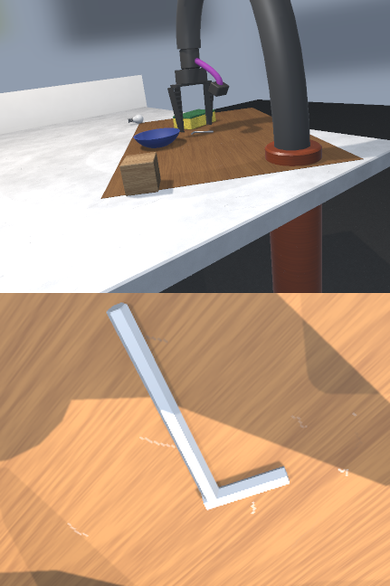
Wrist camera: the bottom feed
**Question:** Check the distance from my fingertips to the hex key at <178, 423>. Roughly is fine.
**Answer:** 2 cm.

